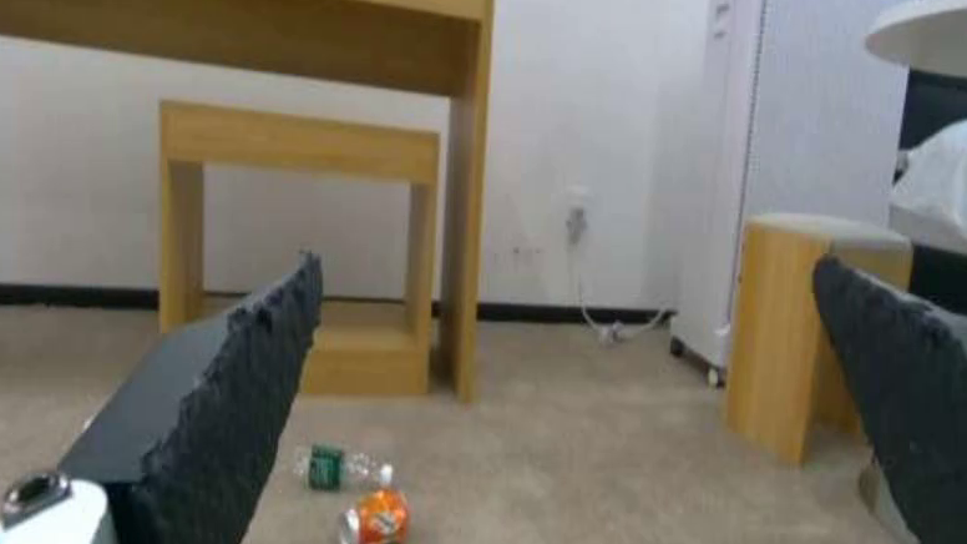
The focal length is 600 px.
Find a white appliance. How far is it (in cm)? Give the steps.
Pixel: (796, 121)
Edges: (701, 128), (895, 157)
Span in pixels = √((895 − 701)² + (157 − 128)²) = 196 px
Real span ≈ 58.0 cm
Depth = focal length × real span ÷ span in pixels = 600 × 58.0 ÷ 196 = 177.6 cm
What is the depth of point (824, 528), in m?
1.142
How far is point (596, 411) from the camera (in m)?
1.523
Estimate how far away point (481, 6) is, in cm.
136.4
